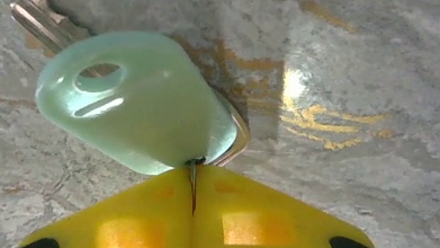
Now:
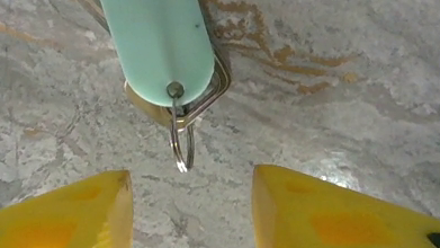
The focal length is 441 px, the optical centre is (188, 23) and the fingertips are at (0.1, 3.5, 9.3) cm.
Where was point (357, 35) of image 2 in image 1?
[399, 92]
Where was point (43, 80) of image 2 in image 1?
[21, 141]
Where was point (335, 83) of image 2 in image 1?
[367, 139]
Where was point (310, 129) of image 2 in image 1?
[333, 181]
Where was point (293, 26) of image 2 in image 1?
[326, 84]
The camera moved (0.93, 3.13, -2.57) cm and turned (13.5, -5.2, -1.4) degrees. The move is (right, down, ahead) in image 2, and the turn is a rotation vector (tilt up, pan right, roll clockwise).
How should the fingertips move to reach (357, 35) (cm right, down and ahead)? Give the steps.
Match in image 1: (399, 92)
Lens distortion: small
With the camera's turn undone = (399, 92) rotated by (-13.5, 5.2, 1.4) degrees = (465, 218)
Disparity in y = 218 - 35 = 183 px
Pixels from centre = 218 - 23 = 195 px
Depth = (focal length · move down - pixels from centre · move ahead) / disparity = (441 · 3.13 - 195 · (-2.57)) / 183 = (1380.33 - (-501.15)) / 183 = 1881.48 / 183 = 10.3 cm
Right of the camera = (x - centre x) · depth / focal length = (357 - 188) · 10.3 / 441 = 3.9 cm
Down from the camera = (y - centre y) · depth / focal length = (35 - 23) · 10.3 / 441 = 0.3 cm
From the fingertips = (right, down, depth) - fingertips = (3.9, 0.3, 10.3) - (0.1, 3.5, 9.3) = (3.8, -3.2, 1.0) cm
Between the fingers? no
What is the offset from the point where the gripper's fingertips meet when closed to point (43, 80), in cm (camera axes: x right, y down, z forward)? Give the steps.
Match in image 1: (21, 141)
Lens distortion: small
With the camera's turn undone = (21, 141) rotated by (-13.5, 5.2, 1.4) degrees = (48, 252)
Disparity in y = 252 - 80 = 172 px
Pixels from centre = 252 - 23 = 229 px
Depth = (focal length · move down - pixels from centre · move ahead) / disparity = (441 · 3.13 - 229 · (-2.57)) / 172 = (1380.33 - (-588.53)) / 172 = 1968.86 / 172 = 11.4 cm
Right of the camera = (x - centre x) · depth / focal length = (43 - 188) · 11.4 / 441 = -3.7 cm
Down from the camera = (y - centre y) · depth / focal length = (80 - 23) · 11.4 / 441 = 1.5 cm
From the fingertips = (right, down, depth) - fingertips = (-3.7, 1.5, 11.4) - (0.1, 3.5, 9.3) = (-3.8, -2.0, 2.1) cm
Between the fingers? no
